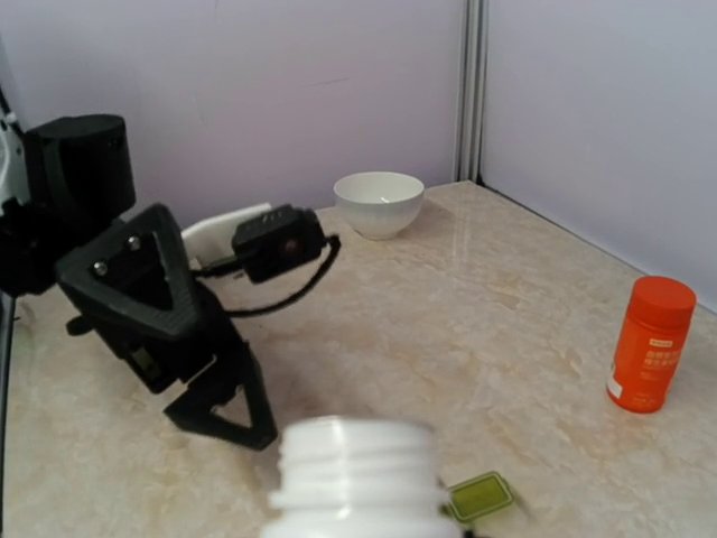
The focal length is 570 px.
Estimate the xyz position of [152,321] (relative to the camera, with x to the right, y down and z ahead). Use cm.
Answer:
(-8.8, 2.3, 24.4)

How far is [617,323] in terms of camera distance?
0.57 meters

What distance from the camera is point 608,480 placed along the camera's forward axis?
388 mm

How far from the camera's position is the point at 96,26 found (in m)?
0.65

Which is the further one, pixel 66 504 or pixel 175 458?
pixel 175 458

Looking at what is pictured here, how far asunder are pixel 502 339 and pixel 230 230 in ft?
1.03

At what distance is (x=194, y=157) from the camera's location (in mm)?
783

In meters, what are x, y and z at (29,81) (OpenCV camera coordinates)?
(-0.405, -0.235, 0.639)

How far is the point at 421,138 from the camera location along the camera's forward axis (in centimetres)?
94.1

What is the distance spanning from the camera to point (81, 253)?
0.27 m

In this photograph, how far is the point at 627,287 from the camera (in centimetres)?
63.2

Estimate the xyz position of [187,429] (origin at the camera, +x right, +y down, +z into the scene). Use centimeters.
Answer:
(-9.9, 9.6, 32.8)

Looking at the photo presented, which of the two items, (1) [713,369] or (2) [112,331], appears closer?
(2) [112,331]

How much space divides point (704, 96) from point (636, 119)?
0.331ft

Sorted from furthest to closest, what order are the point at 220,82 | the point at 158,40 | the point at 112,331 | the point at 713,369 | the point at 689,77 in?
the point at 220,82
the point at 158,40
the point at 689,77
the point at 713,369
the point at 112,331

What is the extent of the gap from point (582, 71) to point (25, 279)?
0.70 meters

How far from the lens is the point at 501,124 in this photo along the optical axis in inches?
35.83

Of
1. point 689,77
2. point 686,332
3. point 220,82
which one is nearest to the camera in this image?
point 686,332

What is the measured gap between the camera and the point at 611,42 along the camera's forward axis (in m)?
0.66

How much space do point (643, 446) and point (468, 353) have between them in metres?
0.18

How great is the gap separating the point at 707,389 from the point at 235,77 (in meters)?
0.68

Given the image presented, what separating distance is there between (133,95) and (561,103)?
591mm
